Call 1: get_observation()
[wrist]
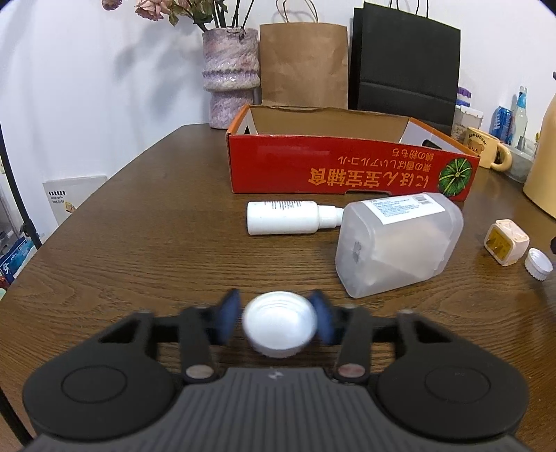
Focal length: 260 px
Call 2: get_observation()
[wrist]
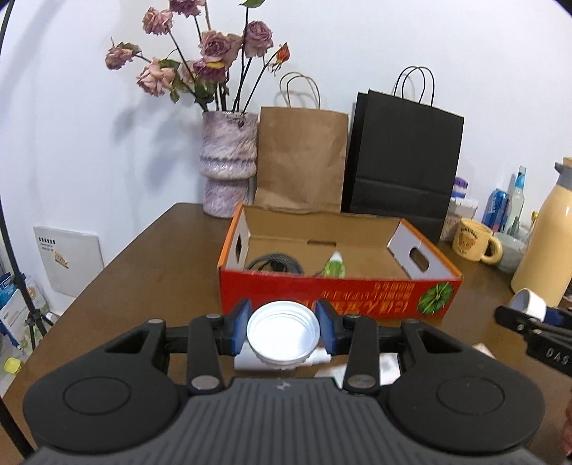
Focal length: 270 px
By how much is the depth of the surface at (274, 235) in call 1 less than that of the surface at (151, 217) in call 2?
19.8 inches.
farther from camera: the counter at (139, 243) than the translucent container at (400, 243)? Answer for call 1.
Yes.
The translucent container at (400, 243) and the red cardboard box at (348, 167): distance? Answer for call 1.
6.1 inches.
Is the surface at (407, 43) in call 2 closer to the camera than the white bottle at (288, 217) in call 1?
No.
